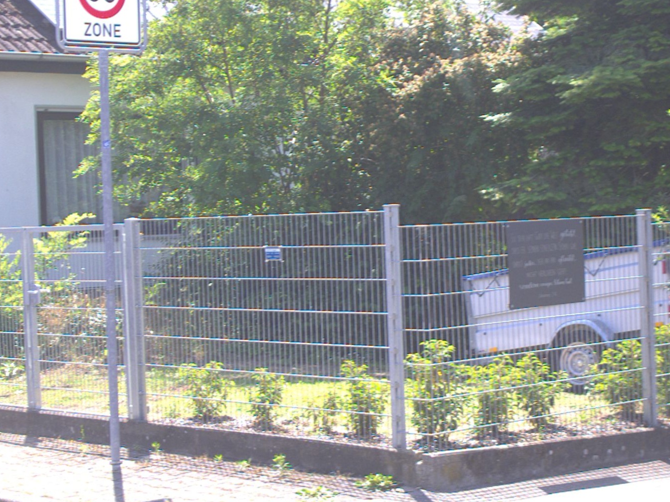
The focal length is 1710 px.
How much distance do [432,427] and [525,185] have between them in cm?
775

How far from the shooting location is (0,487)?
10799mm

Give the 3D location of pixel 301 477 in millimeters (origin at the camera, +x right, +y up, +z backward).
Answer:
(-204, -1378, -10442)

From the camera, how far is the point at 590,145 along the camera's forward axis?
56.4ft

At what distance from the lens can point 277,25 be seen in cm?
1699

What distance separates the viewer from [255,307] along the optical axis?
18.4 metres

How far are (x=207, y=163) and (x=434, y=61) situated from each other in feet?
8.63

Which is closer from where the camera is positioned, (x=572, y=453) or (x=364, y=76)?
(x=572, y=453)

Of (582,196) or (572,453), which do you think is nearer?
(572,453)

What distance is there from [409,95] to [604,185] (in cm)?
227

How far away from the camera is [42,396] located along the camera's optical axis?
48.1 ft

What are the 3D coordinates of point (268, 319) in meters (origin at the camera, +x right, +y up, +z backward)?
(-0.73, -0.74, -18.53)

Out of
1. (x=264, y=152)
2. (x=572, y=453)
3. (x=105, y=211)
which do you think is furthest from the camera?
(x=105, y=211)

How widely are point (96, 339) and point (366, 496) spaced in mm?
7423

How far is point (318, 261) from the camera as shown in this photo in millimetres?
18525

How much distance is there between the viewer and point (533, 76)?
17.1m

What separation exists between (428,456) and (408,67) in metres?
8.24

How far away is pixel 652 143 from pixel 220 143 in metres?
4.42

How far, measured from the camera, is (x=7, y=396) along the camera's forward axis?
48.0 feet

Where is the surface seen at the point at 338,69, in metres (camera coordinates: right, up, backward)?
(0.05, 2.12, -20.14)

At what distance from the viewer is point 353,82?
17.2 metres

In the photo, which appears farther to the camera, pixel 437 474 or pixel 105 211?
pixel 105 211

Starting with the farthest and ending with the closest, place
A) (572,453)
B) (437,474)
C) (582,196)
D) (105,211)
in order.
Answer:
(105,211), (582,196), (572,453), (437,474)
